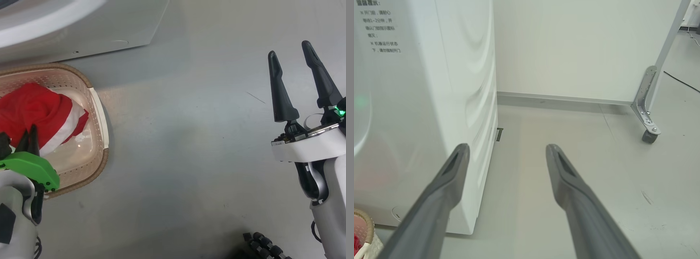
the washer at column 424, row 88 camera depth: 203 mm
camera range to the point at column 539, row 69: 785 mm
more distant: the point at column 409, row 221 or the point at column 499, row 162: The point at column 499, row 162
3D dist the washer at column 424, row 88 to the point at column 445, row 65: 50 mm
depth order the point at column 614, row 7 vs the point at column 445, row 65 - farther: The point at column 614, row 7
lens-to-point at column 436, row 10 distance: 207 mm
